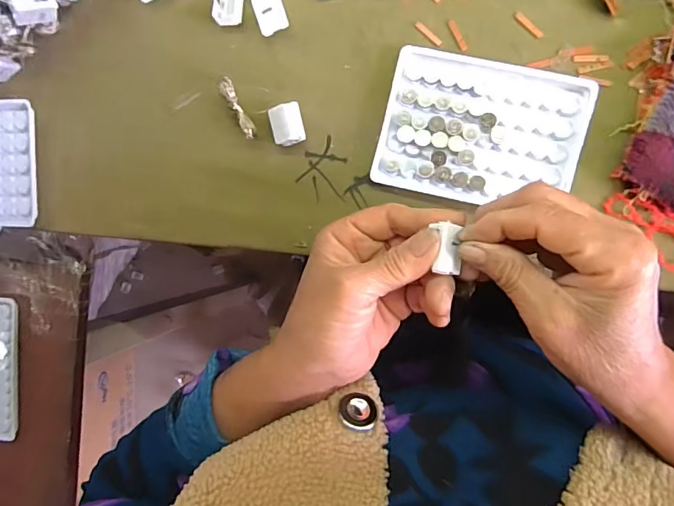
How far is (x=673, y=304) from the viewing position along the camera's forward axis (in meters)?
0.99

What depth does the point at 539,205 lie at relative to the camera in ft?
0.72

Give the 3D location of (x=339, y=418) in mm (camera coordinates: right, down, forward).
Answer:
(1, 95, 265)

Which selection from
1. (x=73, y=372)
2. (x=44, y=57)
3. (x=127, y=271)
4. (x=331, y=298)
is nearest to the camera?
(x=331, y=298)

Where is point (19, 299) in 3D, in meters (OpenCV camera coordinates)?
(-0.287, 0.042, 0.417)

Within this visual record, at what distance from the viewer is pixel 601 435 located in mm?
269

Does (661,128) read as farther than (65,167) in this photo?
No

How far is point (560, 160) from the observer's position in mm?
303

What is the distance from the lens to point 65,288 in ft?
1.35

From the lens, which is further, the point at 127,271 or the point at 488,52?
the point at 127,271

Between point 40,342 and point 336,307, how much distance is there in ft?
1.05

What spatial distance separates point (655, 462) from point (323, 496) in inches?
7.26

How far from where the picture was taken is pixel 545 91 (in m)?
0.30

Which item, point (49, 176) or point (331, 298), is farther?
point (49, 176)

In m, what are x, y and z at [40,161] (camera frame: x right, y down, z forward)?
(-0.227, -0.070, 0.353)

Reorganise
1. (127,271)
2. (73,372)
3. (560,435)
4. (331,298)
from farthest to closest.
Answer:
(127,271) > (73,372) > (560,435) > (331,298)

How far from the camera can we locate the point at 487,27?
0.31 metres

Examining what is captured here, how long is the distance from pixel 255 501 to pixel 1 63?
35.2cm

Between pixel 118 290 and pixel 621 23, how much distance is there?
3.792 feet

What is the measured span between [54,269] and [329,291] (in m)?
0.30

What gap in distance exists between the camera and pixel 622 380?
0.737ft

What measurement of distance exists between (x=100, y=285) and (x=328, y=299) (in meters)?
0.97

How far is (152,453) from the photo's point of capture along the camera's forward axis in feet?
1.06
